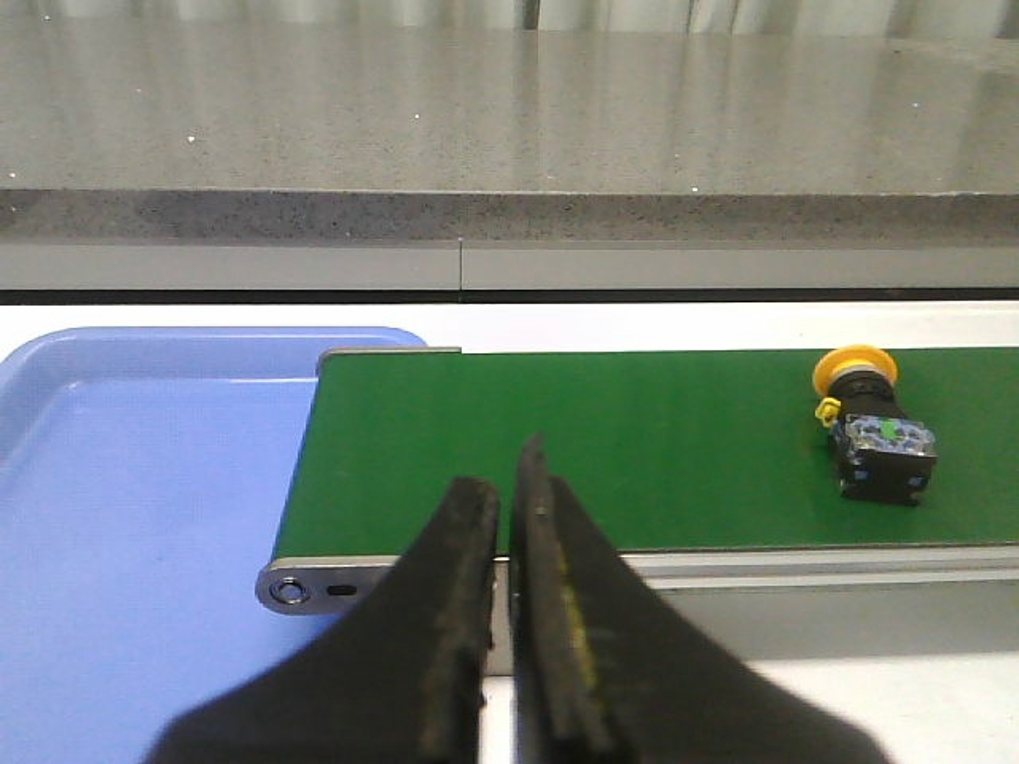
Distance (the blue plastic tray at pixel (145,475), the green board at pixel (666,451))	0.292 m
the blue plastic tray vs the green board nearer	the green board
